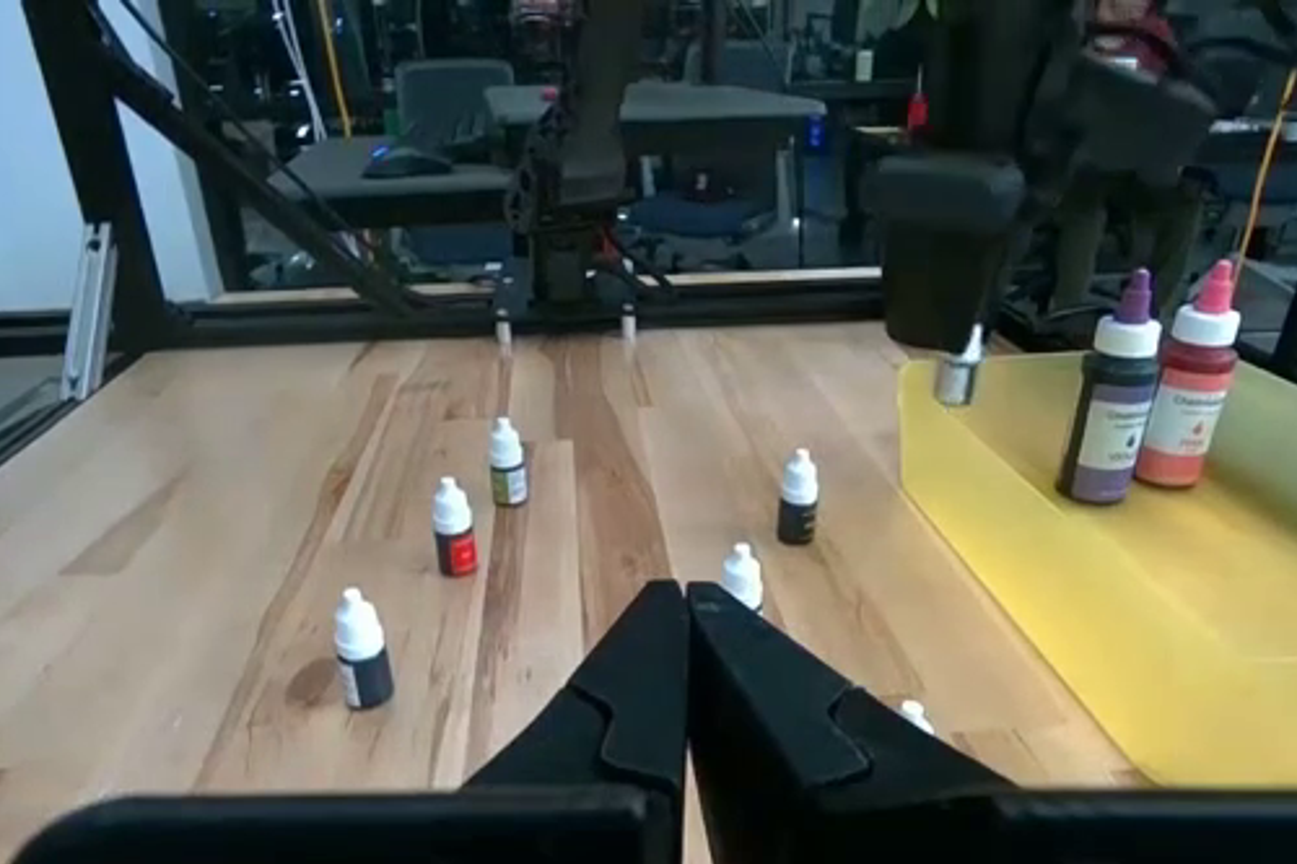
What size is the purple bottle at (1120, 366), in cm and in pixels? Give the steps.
True size ≈ 12.1 cm
Opposite edges: (1093, 502), (1140, 270)
Size in pixels = √((1140 − 1093)² + (502 − 270)²) = 237 px
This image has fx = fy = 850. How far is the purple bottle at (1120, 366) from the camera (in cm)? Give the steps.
Depth = focal length × true size / size in pixels = 850 × 12.1 / 237 = 43.4 cm
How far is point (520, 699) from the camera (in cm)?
32.8
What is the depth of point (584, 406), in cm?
58.9
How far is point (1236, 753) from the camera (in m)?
0.26
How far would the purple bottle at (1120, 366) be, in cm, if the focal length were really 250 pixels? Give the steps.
Depth = focal length × true size / size in pixels = 250 × 12.1 / 237 = 12.8 cm
